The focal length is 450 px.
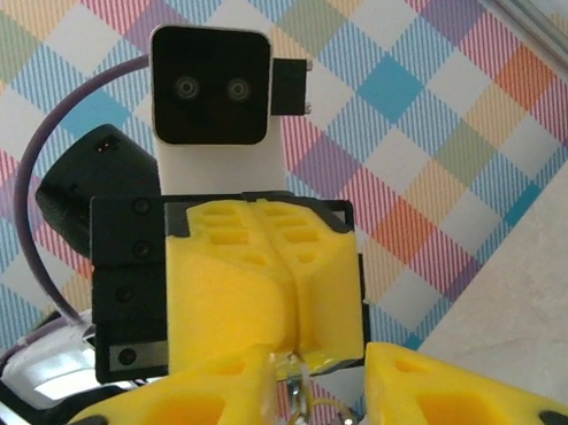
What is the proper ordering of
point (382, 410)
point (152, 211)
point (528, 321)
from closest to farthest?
point (382, 410)
point (152, 211)
point (528, 321)

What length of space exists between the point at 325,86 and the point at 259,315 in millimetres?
699

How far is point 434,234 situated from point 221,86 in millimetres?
690

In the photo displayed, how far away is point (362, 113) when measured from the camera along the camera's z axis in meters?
0.76

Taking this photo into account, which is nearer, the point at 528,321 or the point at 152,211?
the point at 152,211

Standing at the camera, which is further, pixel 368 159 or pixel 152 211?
pixel 368 159

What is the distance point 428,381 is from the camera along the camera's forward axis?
0.07 meters

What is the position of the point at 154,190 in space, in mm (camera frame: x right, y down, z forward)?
(-65, -12, 233)

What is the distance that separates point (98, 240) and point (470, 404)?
5.02 inches

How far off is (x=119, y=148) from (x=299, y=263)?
16.5cm

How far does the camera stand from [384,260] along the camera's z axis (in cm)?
78.4

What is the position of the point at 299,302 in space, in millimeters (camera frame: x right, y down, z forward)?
(3, 19, 94)

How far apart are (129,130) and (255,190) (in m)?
0.61

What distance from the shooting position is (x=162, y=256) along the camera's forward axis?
0.526ft

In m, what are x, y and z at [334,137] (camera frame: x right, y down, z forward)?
(0.085, -0.128, 0.759)

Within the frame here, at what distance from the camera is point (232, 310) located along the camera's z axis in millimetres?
100

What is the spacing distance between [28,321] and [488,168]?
2.700 feet

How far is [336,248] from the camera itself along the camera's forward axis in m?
0.11

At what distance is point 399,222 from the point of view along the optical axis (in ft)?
2.56

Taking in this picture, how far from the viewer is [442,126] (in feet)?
2.51

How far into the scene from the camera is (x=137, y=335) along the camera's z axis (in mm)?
166

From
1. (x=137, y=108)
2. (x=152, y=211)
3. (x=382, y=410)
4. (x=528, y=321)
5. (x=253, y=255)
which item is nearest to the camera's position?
(x=382, y=410)
